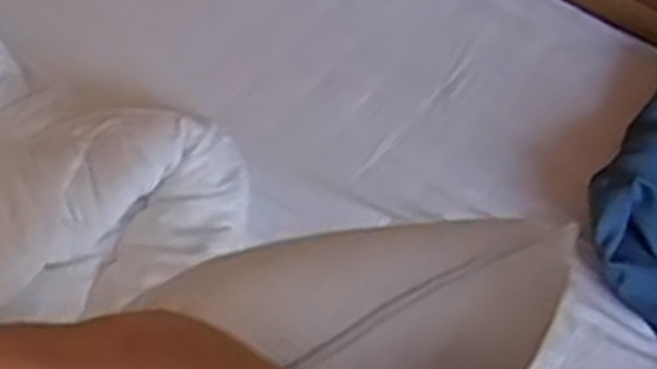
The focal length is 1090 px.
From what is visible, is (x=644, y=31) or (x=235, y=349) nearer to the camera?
(x=235, y=349)

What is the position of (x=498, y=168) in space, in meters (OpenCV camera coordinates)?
(0.188, -0.018, 1.191)

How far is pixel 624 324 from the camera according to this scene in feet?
3.443

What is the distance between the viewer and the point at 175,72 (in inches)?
51.45

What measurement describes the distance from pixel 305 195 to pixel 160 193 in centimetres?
15.4

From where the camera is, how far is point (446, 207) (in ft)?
3.846

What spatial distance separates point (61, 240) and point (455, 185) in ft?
1.353

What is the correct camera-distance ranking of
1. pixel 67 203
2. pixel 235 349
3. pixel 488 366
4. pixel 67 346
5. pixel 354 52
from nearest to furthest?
1. pixel 67 346
2. pixel 235 349
3. pixel 488 366
4. pixel 67 203
5. pixel 354 52

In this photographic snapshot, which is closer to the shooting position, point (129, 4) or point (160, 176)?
point (160, 176)

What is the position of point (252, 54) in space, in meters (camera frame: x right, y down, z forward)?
(-0.088, -0.152, 1.284)

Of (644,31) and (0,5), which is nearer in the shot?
(644,31)

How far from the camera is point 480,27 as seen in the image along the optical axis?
50.66 inches

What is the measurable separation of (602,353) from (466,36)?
42.7cm

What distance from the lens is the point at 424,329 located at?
0.395 metres

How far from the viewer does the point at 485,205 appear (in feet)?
3.799

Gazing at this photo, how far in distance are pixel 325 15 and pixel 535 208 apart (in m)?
0.348

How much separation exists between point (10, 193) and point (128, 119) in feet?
0.448

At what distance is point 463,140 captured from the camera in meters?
1.219

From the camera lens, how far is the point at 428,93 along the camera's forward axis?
1.269 m

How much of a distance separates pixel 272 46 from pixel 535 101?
31.4 cm

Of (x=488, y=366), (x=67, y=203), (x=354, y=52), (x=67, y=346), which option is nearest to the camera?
(x=67, y=346)

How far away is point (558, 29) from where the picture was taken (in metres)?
1.278

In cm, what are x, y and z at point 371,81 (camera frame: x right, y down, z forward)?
(5.0, -12.1, 127.2)
